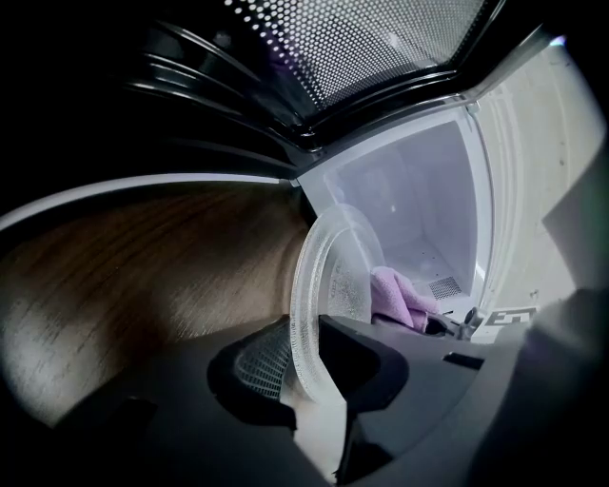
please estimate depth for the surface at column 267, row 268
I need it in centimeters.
About 11cm
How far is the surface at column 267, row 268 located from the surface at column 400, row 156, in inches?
About 16in
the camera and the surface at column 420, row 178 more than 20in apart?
No
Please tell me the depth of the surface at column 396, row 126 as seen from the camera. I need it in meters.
About 0.10m
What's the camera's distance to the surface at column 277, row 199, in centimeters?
About 15cm
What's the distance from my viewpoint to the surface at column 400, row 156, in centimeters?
About 30cm
